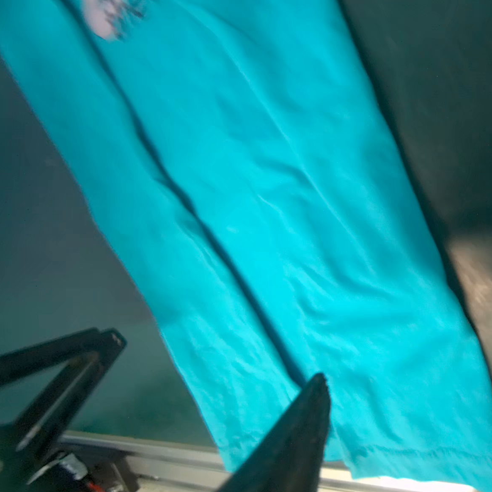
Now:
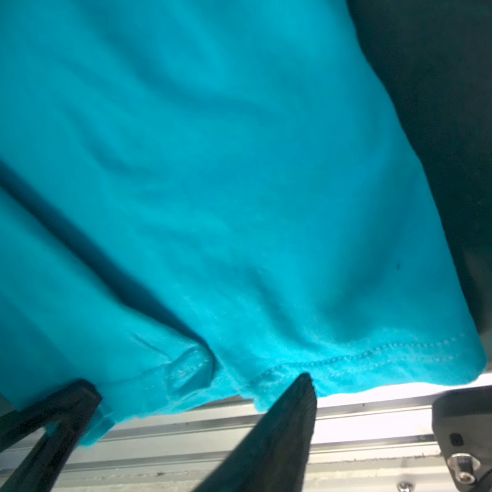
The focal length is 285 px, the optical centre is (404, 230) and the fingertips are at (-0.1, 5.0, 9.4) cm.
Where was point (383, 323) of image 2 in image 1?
[445, 433]
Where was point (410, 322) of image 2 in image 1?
[464, 437]
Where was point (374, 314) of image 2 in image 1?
[439, 425]
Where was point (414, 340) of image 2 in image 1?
[466, 451]
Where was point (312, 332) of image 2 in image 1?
[397, 427]
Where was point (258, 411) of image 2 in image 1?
[353, 478]
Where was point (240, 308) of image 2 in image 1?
[354, 400]
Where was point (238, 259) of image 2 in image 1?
[359, 370]
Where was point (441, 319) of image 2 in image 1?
[484, 441]
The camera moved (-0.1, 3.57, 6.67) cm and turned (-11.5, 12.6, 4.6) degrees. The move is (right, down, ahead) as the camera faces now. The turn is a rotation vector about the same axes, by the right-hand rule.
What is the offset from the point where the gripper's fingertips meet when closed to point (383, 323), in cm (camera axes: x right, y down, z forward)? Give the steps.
Same point in image 1: (445, 433)
Lens distortion: small, but non-square pixels can throw off triangulation
Depth ≈ 10.3 cm
Right of the camera ≈ -0.8 cm
Down from the camera ≈ 3.2 cm
From the fingertips = (right, down, depth) − fingertips = (-0.8, 3.2, 10.3) − (-0.1, 5.0, 9.4) = (-0.7, -1.8, 0.9) cm
Would closing now pinch that exact spot? no
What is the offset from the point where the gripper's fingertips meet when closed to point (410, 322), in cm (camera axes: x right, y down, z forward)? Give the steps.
Same point in image 1: (464, 437)
Lens distortion: small, but non-square pixels can throw off triangulation
Depth ≈ 10.1 cm
Right of the camera ≈ 0.2 cm
Down from the camera ≈ 3.1 cm
From the fingertips = (right, down, depth) − fingertips = (0.2, 3.1, 10.1) − (-0.1, 5.0, 9.4) = (0.3, -1.9, 0.7) cm
Would closing now pinch that exact spot? maybe
